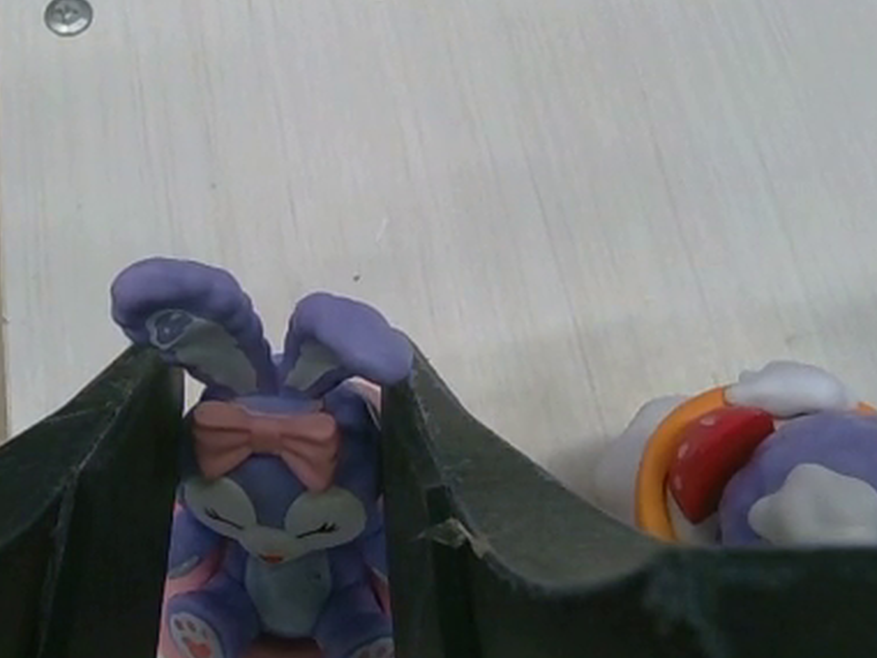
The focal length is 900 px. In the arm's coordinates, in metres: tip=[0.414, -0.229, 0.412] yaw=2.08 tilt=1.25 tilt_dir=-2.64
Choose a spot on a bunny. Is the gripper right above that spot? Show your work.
Bunny: pixel (282, 481)
Spot straight below the gripper: (281, 350)
Error right in the image ≈ 0.001 m
Error up in the image ≈ -0.022 m
Image right, in the arm's axes = (cos(yaw), sin(yaw)) = (cos(2.08), sin(2.08)) = (-0.487, 0.873)
Image up, in the arm's axes = (-sin(yaw), cos(yaw)) = (-0.873, -0.487)
Move = error right × image right + error up × image up = 0.001 × (-0.487, 0.873) + (-0.022) × (-0.873, -0.487) = (0.019, 0.012) m
New position = tip + move = (0.414, -0.229) + (0.019, 0.012) = (0.433, -0.217) m
Distance to move = √(0.019² + 0.012²) = 0.022 m
Lined up (within 0.02 m)? 0.022 ≥ 0.02, so no
